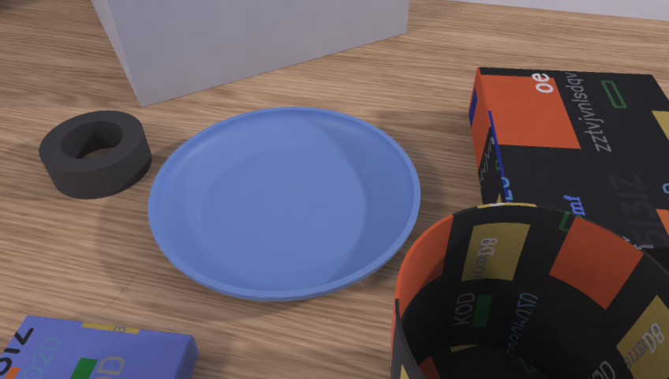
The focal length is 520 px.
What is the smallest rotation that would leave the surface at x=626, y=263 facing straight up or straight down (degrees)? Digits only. 89
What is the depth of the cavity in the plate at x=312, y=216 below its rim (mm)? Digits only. 13
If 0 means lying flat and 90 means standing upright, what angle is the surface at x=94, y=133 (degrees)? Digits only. 90
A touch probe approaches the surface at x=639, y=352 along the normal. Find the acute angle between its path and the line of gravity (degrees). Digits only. 87
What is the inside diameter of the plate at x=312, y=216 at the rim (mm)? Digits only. 126
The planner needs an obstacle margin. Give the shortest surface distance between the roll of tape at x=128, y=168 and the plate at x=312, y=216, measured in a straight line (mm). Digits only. 17
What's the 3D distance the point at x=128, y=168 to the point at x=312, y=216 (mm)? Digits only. 100
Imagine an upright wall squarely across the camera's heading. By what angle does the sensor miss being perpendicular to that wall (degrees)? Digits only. 46
